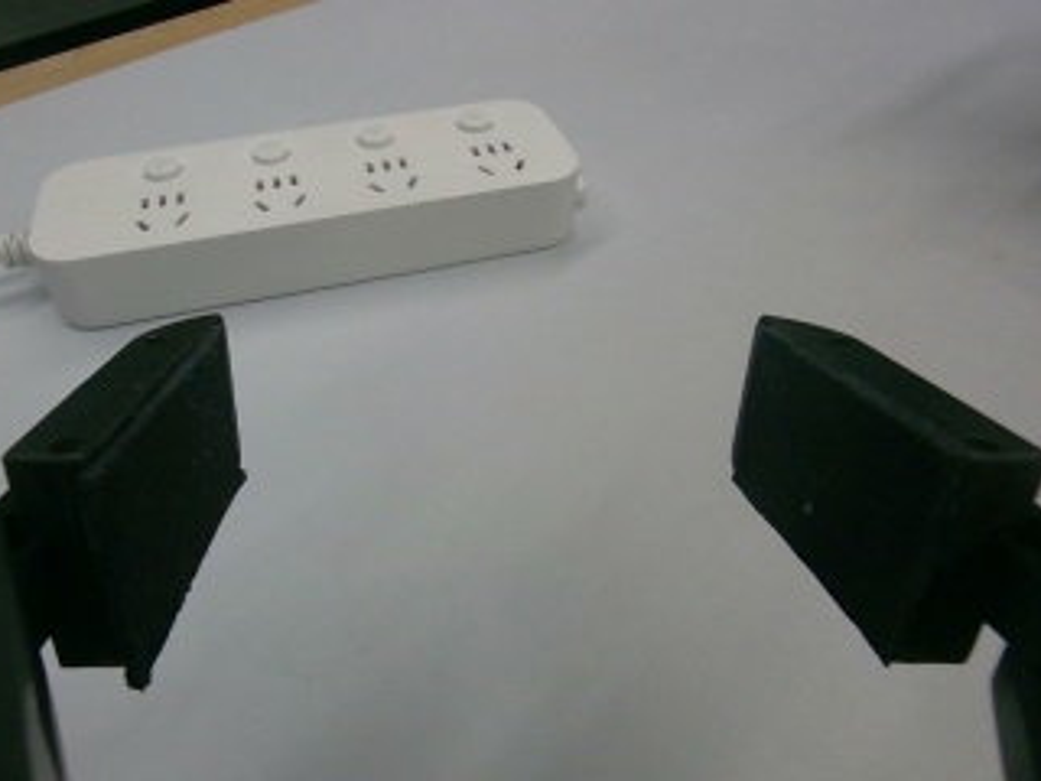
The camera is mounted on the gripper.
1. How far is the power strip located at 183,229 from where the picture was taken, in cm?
The camera is 24.9 centimetres from the power strip located at 183,229.
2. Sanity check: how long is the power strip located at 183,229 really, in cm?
I'd say 20.1 centimetres.
